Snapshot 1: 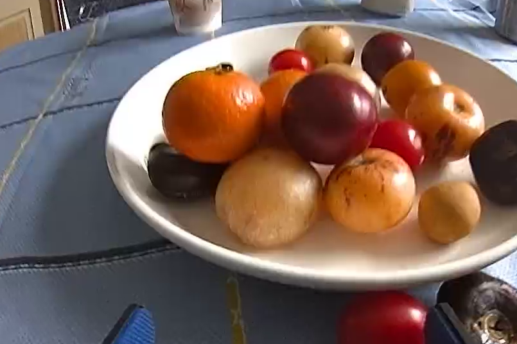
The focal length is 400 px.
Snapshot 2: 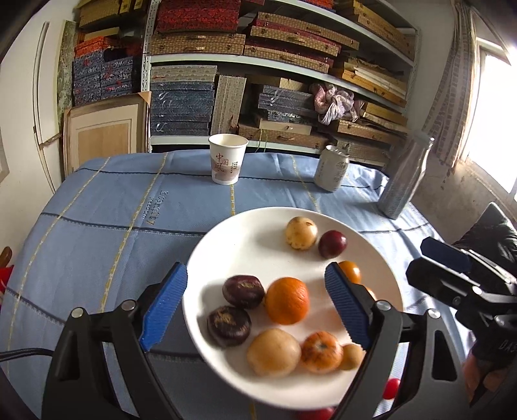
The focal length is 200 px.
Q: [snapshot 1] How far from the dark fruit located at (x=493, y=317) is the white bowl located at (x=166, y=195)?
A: 14.6 cm
